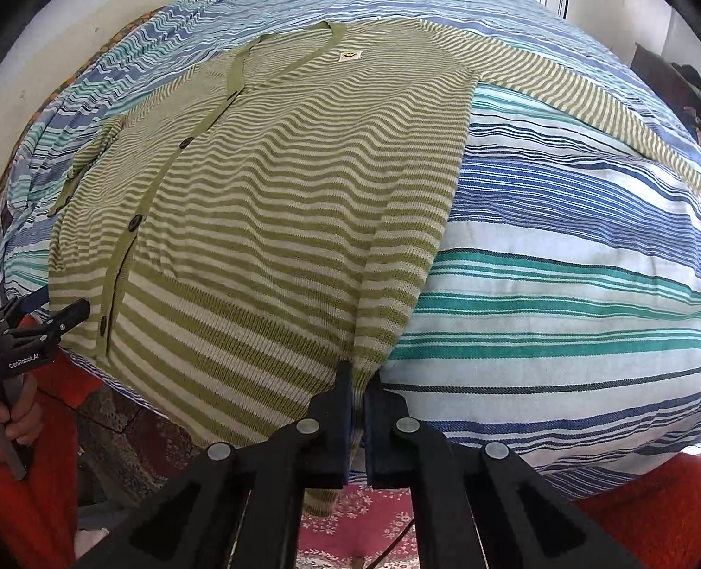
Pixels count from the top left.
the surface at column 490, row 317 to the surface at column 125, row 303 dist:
19.8 cm
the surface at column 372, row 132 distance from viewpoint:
15.0 cm
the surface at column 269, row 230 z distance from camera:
13.6 cm
